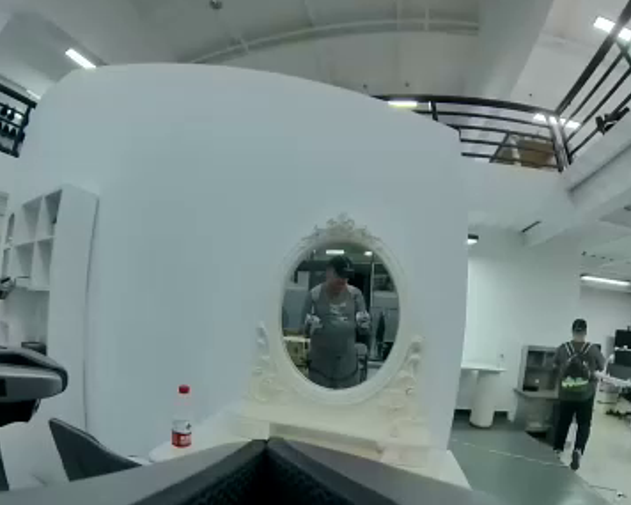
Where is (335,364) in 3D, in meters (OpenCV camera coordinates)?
(0.086, 0.418, 0.959)

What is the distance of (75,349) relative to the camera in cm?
114.8

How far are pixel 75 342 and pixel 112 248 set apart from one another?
2.089ft

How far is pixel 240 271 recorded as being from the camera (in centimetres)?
108.0

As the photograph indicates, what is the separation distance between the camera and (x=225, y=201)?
1.176m

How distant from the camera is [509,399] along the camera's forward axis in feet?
9.215

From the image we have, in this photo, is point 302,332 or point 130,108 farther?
point 130,108

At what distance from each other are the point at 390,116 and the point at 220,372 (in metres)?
1.309

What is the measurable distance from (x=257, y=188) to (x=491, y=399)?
11.401ft

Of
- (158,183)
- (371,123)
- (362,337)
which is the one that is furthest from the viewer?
(158,183)

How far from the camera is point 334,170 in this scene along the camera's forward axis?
3.613 feet

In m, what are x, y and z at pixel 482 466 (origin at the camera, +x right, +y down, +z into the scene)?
(1.595, 1.776, 1.756)

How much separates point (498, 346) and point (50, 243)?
14.772 ft

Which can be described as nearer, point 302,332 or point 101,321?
point 302,332

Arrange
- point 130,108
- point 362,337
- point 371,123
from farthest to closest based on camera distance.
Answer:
point 130,108 → point 371,123 → point 362,337

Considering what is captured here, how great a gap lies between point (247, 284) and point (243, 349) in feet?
0.890

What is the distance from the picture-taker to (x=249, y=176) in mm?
1180

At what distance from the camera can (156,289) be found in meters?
1.160

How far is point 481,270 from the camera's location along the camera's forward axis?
129.46 inches

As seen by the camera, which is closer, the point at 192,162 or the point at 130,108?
the point at 192,162

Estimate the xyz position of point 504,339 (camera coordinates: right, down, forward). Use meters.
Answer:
(2.430, 0.972, 3.007)

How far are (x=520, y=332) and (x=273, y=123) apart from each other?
3646 millimetres

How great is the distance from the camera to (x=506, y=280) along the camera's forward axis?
10.476 feet
